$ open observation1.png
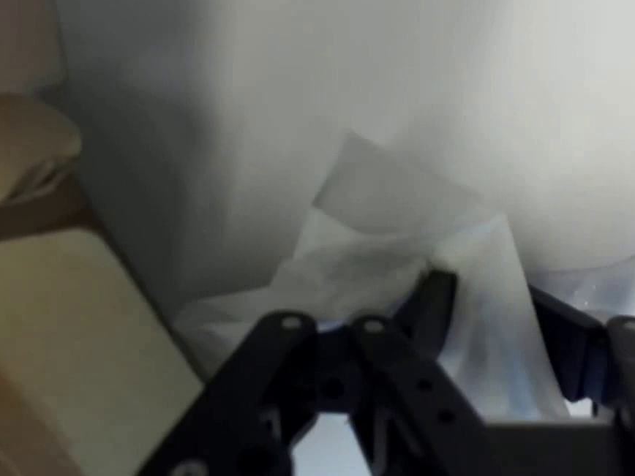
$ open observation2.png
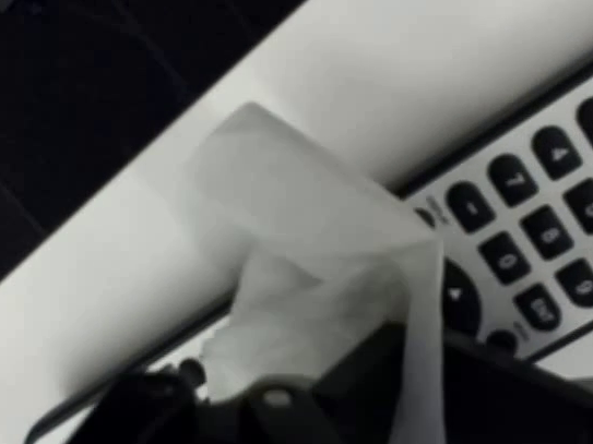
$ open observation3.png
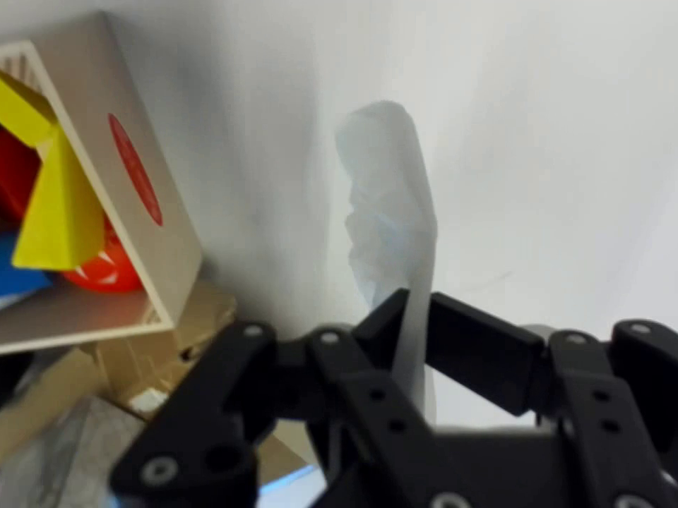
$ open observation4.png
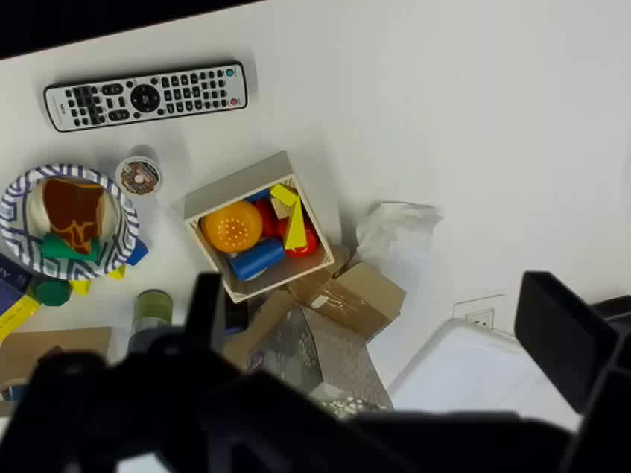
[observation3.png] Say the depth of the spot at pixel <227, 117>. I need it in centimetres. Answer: The camera is 23.7 cm from the spot at pixel <227, 117>.
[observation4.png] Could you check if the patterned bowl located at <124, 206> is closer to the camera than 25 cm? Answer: nope
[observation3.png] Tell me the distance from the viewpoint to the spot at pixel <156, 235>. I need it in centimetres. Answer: Around 22.8 cm.
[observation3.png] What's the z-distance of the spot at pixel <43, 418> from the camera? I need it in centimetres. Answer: Roughly 29.0 cm from the viewpoint.
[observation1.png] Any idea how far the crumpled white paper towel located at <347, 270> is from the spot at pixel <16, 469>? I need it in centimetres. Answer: Roughly 9.5 cm in a straight line.
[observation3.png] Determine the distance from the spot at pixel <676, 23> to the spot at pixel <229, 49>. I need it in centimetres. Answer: roughly 18.4 cm
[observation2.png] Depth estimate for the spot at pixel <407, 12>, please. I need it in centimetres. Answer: The camera is 17.5 cm from the spot at pixel <407, 12>.
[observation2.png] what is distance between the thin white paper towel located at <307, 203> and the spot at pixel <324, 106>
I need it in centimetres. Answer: It's about 2.6 cm.
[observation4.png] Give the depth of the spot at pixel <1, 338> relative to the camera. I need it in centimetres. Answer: Maybe 63.8 cm.
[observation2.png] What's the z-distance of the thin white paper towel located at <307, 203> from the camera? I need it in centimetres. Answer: The thin white paper towel located at <307, 203> sits about 16.9 cm away.
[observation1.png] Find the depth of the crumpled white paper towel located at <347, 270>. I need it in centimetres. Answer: It's about 15.5 cm away.
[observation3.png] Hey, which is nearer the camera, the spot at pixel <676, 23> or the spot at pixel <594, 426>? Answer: The spot at pixel <594, 426>, I think.
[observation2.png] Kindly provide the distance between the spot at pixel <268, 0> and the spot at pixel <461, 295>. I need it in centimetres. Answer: My estimate is 79.6 cm.
